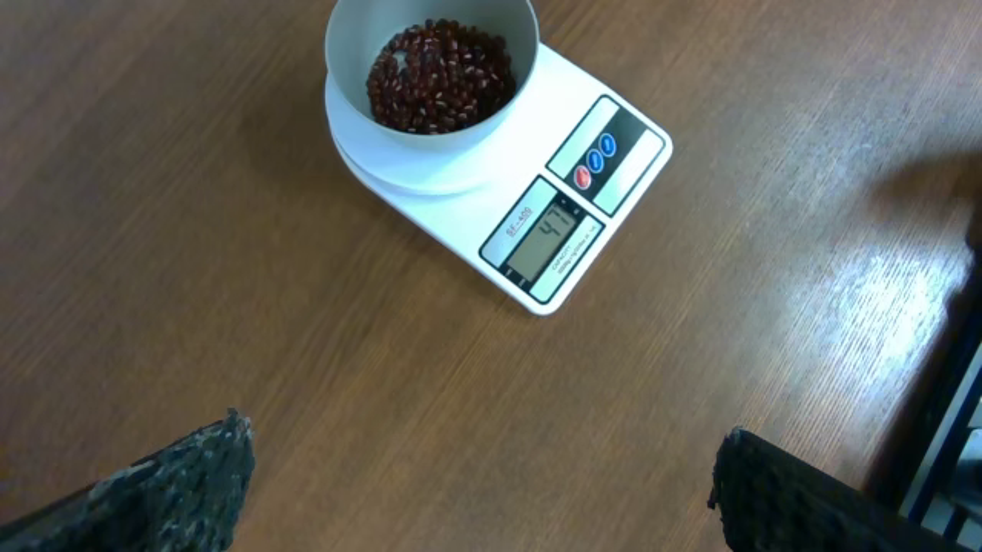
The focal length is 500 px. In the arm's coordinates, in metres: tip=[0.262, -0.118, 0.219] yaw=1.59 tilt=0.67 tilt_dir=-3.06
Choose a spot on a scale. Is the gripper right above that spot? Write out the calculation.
Scale: pixel (523, 200)
Spot straight below the gripper: (508, 406)
Gap right in the image ~ 0.011 m
Gap up in the image ~ 0.131 m
Image right, in the arm's axes = (cos(yaw), sin(yaw)) = (cos(1.59), sin(1.59)) = (-0.019, 1.000)
Image up, in the arm's axes = (-sin(yaw), cos(yaw)) = (-1.000, -0.019)
Move = gap right * image right + gap up * image up = 0.011 * (-0.019, 1.000) + 0.131 * (-1.000, -0.019) = (-0.131, 0.009) m
New position = tip + move = (0.262, -0.118) + (-0.131, 0.009) = (0.131, -0.109) m
Distance to move = sqrt((-0.131)**2 + 0.009**2) = 0.131 m
Lined up (within 0.02 m)? 0.131 >= 0.02, so no
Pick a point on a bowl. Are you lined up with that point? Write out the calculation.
Bowl: pixel (370, 22)
Spot straight below the gripper: (508, 406)
Gap right in the image ~ -0.085 m
Gap up in the image ~ 0.232 m
Image right, in the arm's axes = (cos(yaw), sin(yaw)) = (cos(1.59), sin(1.59)) = (-0.019, 1.000)
Image up, in the arm's axes = (-sin(yaw), cos(yaw)) = (-1.000, -0.019)
Move = gap right * image right + gap up * image up = -0.085 * (-0.019, 1.000) + 0.232 * (-1.000, -0.019) = (-0.230, -0.089) m
New position = tip + move = (0.262, -0.118) + (-0.230, -0.089) = (0.032, -0.207) m
Distance to move = sqrt((-0.230)**2 + (-0.089)**2) = 0.247 m
Lined up (within 0.02 m)? 0.247 >= 0.02, so no
